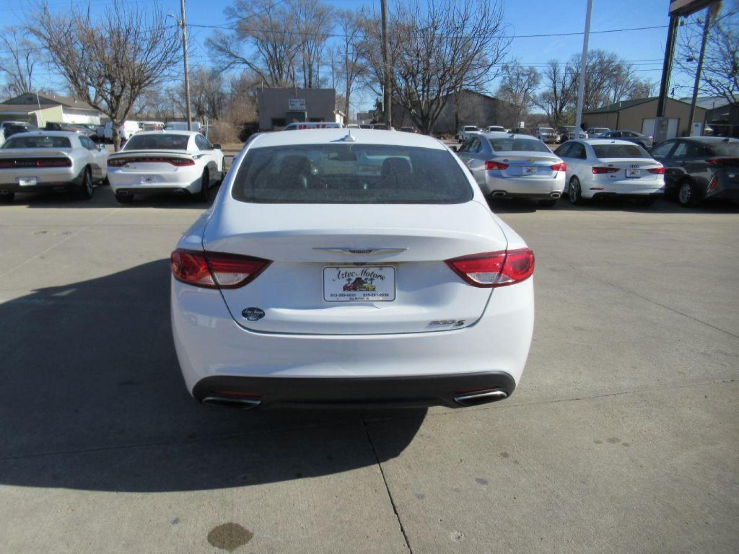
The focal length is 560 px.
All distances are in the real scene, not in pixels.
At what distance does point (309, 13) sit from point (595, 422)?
6688 cm

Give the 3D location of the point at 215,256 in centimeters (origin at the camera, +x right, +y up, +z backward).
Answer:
(-71, 9, -258)

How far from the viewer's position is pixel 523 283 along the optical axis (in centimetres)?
278

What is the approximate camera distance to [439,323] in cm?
260

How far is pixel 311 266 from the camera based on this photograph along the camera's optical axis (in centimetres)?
254

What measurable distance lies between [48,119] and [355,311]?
90952 millimetres

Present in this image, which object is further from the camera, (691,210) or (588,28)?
(588,28)

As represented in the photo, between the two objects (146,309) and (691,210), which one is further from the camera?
(691,210)

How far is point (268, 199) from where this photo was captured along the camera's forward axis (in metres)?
3.07

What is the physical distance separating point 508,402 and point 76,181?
36.7ft

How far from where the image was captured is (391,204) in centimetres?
295

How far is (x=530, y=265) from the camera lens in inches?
110

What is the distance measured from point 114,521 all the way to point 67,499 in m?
0.32

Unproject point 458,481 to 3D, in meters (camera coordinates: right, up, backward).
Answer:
(0.44, -1.02, -2.79)

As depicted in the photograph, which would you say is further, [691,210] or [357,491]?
[691,210]

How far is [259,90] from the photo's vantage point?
163 feet

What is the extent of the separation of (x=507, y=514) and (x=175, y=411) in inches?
80.1

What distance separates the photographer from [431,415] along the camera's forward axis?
11.3ft

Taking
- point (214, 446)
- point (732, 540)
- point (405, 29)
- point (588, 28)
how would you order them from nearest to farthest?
point (732, 540)
point (214, 446)
point (405, 29)
point (588, 28)

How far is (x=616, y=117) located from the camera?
226ft

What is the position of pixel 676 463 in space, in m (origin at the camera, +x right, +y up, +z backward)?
(1.62, -0.99, -2.95)

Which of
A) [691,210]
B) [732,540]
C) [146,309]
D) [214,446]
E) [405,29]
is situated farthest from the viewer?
[405,29]

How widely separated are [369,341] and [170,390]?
5.86 feet
